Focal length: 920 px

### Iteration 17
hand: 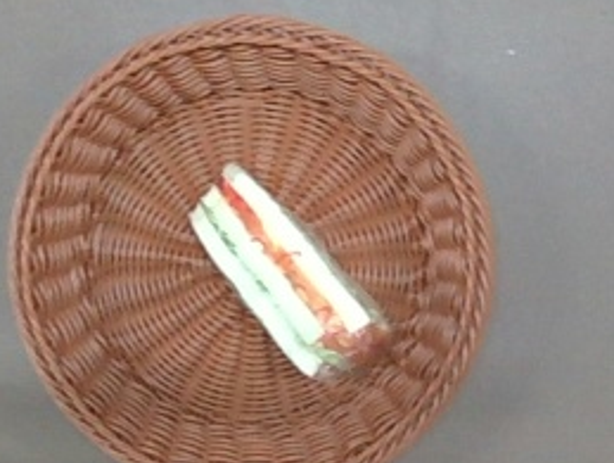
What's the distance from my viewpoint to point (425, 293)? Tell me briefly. Approximately 591 millimetres.
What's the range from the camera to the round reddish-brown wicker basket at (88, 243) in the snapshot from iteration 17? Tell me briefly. Estimated at 594 millimetres.
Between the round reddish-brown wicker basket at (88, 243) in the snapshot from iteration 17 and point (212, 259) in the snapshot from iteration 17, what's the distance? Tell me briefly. Just about 80 millimetres.

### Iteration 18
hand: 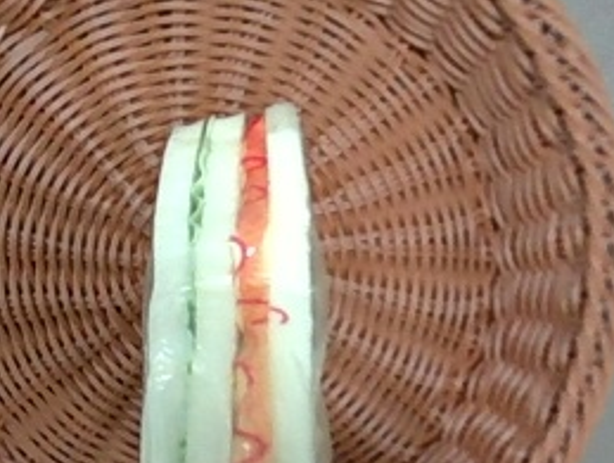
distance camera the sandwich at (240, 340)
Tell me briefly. Maybe 269 millimetres.
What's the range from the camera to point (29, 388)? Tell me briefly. The depth is 352 millimetres.

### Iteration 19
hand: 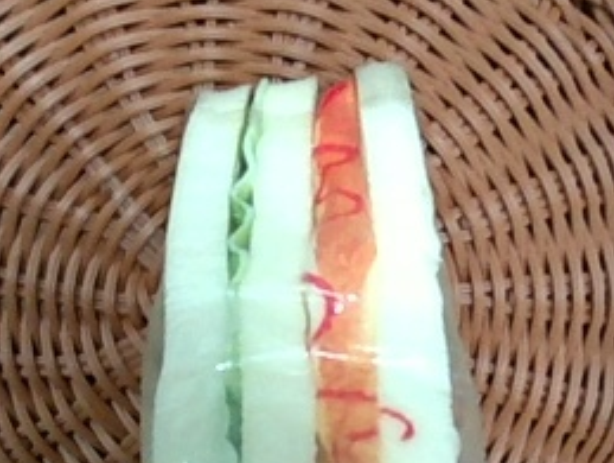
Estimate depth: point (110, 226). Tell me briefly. I'd estimate 221 millimetres.

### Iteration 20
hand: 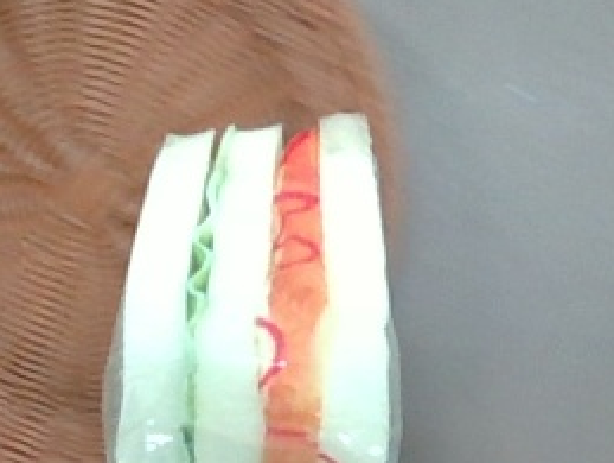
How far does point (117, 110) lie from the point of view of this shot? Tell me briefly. It's about 452 millimetres away.
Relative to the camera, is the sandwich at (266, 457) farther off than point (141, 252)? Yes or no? no
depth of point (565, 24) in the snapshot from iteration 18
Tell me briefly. Somewhere near 301 millimetres.
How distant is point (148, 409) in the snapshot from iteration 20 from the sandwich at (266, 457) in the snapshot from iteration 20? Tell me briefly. Roughly 23 millimetres in a straight line.

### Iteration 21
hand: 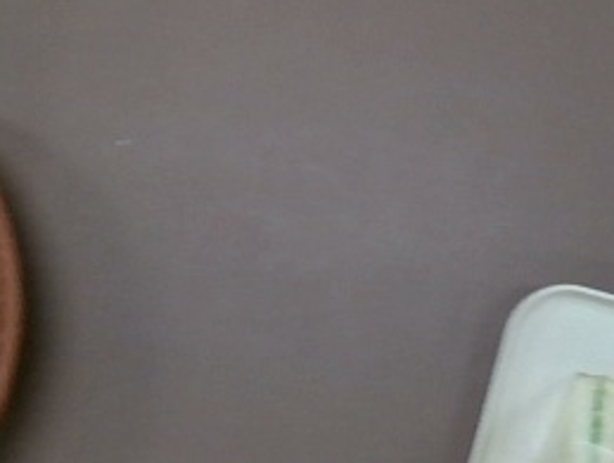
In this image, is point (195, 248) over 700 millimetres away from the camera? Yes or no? no
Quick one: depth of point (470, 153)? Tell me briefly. Roughly 529 millimetres from the viewpoint.

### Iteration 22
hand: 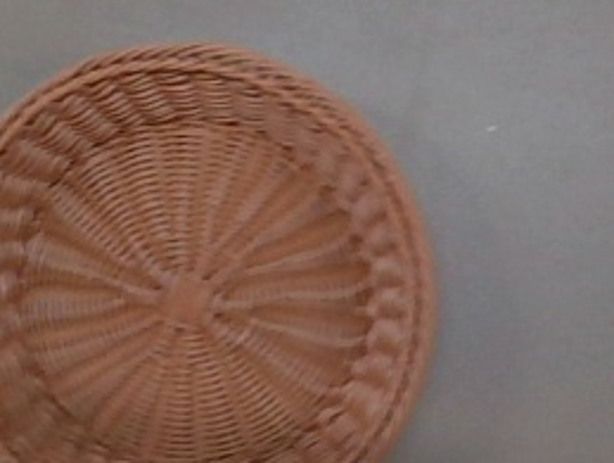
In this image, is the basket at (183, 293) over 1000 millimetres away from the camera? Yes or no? no
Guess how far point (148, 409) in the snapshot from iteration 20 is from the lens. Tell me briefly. Roughly 156 millimetres.
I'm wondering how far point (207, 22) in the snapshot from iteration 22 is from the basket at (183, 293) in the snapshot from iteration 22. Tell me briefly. I get 165 millimetres.
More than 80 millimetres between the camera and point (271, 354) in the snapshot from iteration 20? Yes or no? yes
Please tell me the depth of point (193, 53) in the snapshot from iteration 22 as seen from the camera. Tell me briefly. 526 millimetres, roughly.
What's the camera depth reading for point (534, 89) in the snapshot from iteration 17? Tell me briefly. The depth is 602 millimetres.
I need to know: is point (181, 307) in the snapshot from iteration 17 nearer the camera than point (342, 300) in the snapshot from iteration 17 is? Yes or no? no
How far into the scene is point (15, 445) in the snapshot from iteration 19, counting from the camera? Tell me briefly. Maybe 218 millimetres.
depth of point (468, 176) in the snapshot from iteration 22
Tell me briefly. That's 570 millimetres.
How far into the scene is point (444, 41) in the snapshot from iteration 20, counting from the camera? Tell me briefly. Somewhere near 449 millimetres.
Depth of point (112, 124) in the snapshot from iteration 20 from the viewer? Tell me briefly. Point (112, 124) in the snapshot from iteration 20 sits about 453 millimetres away.
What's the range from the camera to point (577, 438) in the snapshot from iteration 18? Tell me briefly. Maybe 308 millimetres.
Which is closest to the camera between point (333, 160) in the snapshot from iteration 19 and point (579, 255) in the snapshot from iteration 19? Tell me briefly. The closer one is point (333, 160) in the snapshot from iteration 19.
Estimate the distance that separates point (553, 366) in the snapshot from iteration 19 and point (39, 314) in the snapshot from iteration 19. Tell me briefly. I'd say 125 millimetres.
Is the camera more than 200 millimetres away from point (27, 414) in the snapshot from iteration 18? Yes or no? yes
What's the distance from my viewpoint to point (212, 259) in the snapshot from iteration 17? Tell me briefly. Point (212, 259) in the snapshot from iteration 17 sits about 591 millimetres away.
